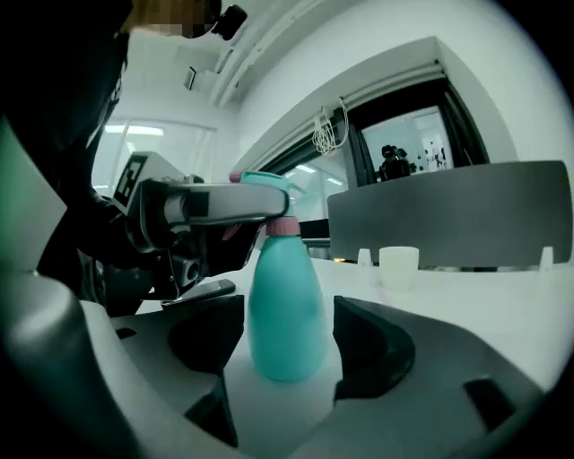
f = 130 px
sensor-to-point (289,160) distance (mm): 1537
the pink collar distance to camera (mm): 105
